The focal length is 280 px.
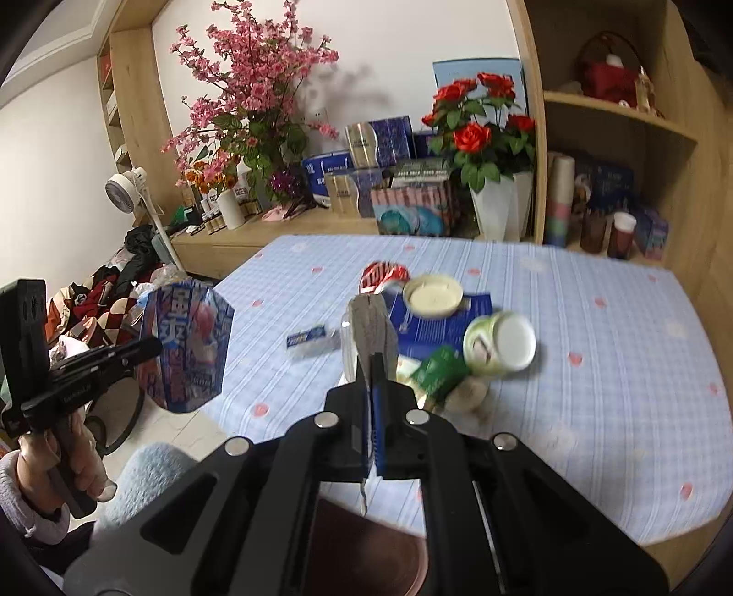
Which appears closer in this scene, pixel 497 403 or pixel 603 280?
pixel 497 403

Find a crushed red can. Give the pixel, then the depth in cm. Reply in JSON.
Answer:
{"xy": [382, 275], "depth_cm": 50.0}

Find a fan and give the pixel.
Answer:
(126,188)

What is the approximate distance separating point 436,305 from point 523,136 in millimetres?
427

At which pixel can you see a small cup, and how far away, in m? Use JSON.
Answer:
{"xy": [499, 342], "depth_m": 0.300}

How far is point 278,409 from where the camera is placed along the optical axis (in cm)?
36.3

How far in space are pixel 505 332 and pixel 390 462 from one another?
0.951 feet

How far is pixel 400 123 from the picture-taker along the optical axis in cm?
73.5

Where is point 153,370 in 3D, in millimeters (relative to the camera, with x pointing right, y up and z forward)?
(-187, -67, 188)

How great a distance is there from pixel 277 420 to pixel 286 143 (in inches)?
46.48

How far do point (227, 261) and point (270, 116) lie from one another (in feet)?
2.292

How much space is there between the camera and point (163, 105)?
131.1 cm

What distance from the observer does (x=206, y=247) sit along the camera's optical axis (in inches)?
50.14

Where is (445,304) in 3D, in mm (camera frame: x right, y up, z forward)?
(118, -15, 412)

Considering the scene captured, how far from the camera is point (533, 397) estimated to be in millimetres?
296

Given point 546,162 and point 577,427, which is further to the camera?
point 546,162

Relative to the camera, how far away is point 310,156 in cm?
109.6

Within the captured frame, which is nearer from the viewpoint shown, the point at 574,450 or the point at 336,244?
the point at 574,450

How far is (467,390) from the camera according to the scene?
302 mm

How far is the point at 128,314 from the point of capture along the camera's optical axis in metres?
1.264
